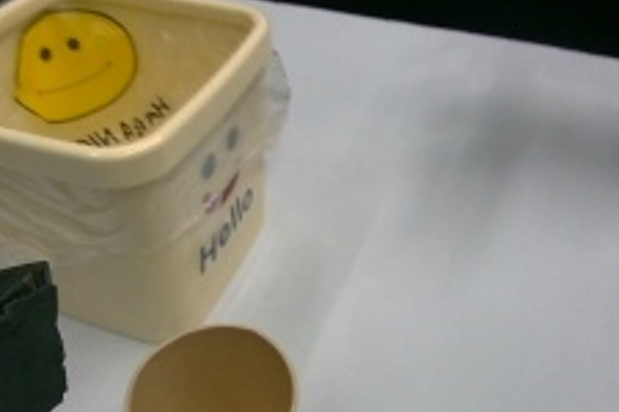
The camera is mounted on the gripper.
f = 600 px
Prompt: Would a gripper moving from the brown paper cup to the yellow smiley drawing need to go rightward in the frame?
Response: No

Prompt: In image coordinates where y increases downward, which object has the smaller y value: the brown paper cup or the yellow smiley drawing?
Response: The yellow smiley drawing

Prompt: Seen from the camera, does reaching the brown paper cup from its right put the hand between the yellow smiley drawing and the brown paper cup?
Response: No

